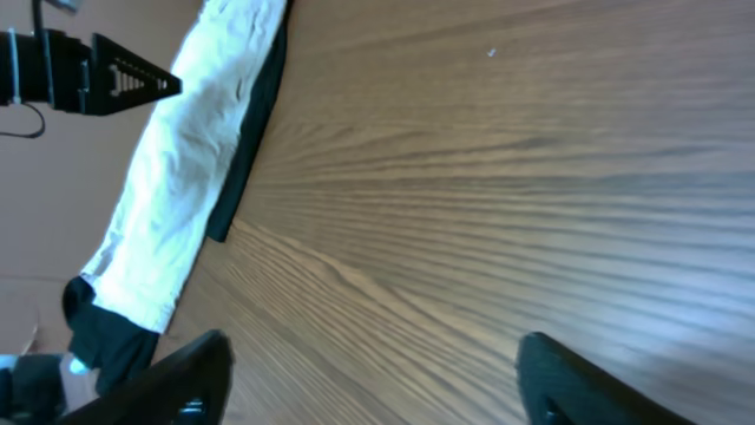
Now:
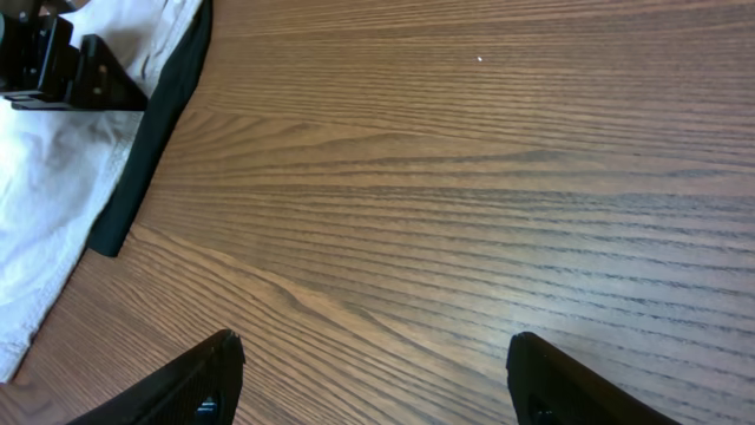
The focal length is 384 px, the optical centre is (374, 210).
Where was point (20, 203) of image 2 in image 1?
[164, 204]
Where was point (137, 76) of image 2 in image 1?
[234, 98]
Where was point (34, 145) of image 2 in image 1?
[169, 160]
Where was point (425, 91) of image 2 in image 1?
[445, 89]
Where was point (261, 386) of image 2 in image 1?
[316, 344]
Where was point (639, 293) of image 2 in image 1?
[619, 270]
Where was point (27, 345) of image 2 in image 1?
[174, 307]
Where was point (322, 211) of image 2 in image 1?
[362, 202]
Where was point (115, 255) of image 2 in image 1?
[223, 241]
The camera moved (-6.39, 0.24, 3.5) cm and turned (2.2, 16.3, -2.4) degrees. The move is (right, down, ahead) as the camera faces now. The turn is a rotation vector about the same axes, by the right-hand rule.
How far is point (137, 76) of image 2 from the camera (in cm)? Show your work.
Match in image 1: (234, 98)
Lens distortion: small
Without the rotation = (234, 98) rotated by (-2.2, -16.3, 2.4) degrees = (100, 88)
Disparity in x = 100 - 137 = -37 px
Pixels from centre = 100 - 374 = -274 px
Depth = (focal length × move right - pixels from centre × move ahead) / disparity = (384 × (-6.39) - (-274) × 3.5) / (-37) = (-2453.76 - (-959)) / (-37) = -1494.76 / (-37) = 40.4 cm
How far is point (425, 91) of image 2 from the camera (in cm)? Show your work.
Match in image 1: (445, 89)
Lens distortion: small
Without the rotation = (445, 89) rotated by (-2.2, -16.3, 2.4) degrees = (339, 107)
Disparity in x = 339 - 425 = -86 px
Pixels from centre = 339 - 374 = -35 px
Depth = (focal length × move right - pixels from centre × move ahead) / disparity = (384 × (-6.39) - (-35) × 3.5) / (-86) = (-2453.76 - (-122.5)) / (-86) = -2331.26 / (-86) = 27.1 cm
